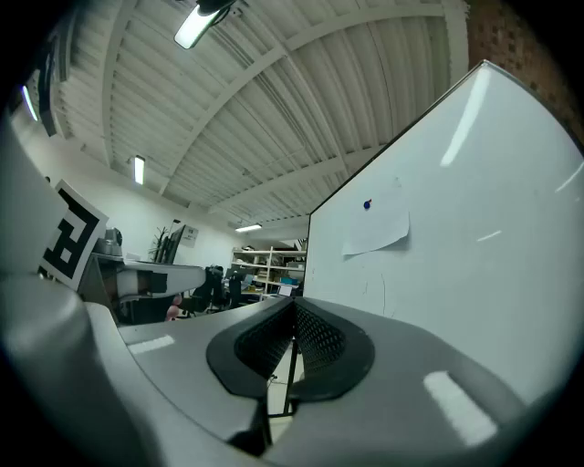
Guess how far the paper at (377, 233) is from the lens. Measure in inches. 15.9
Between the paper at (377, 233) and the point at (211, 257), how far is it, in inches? 164.9
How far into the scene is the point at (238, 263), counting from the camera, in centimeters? 377.8
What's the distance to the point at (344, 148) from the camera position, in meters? 1.621
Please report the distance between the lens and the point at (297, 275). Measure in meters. 3.727
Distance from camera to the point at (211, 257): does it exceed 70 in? yes
